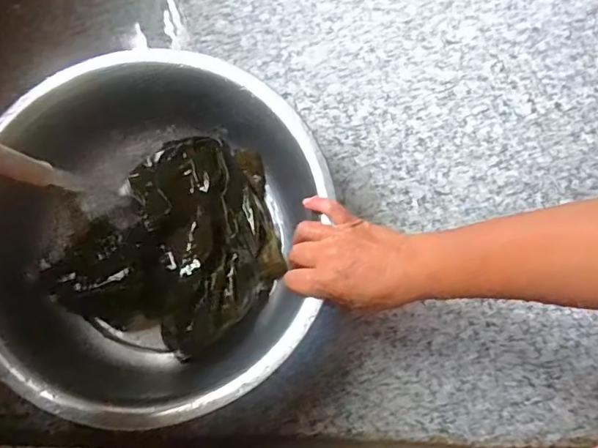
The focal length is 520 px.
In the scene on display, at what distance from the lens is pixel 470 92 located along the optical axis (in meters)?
0.626

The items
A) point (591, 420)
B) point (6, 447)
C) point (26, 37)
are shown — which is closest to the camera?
point (6, 447)

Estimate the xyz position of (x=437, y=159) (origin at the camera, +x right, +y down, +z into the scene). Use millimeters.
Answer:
(159, -74, 597)

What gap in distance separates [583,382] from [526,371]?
0.061 m

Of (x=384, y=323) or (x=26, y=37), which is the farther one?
(x=26, y=37)

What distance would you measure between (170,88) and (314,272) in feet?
0.858

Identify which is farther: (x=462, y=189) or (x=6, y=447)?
(x=462, y=189)

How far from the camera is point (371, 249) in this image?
0.423 meters

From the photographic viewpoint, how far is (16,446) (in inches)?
18.76

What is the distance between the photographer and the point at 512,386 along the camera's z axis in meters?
0.531

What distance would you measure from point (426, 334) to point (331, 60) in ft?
1.123

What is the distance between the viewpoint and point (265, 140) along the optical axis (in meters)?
0.528

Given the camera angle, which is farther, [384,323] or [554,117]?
[554,117]

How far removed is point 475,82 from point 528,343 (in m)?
0.309

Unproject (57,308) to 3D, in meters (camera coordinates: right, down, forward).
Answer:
(-0.245, 0.086, 0.527)

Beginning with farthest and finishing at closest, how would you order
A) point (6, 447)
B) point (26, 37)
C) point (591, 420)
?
point (26, 37) → point (591, 420) → point (6, 447)

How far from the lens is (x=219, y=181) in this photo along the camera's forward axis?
0.544 metres

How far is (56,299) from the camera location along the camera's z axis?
528 mm

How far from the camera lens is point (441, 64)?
0.634 meters

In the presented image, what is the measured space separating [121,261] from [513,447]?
0.444 m

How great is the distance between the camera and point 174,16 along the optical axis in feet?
2.145

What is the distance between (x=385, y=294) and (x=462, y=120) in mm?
306

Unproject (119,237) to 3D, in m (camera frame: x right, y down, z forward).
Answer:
(-0.194, 0.015, 0.560)
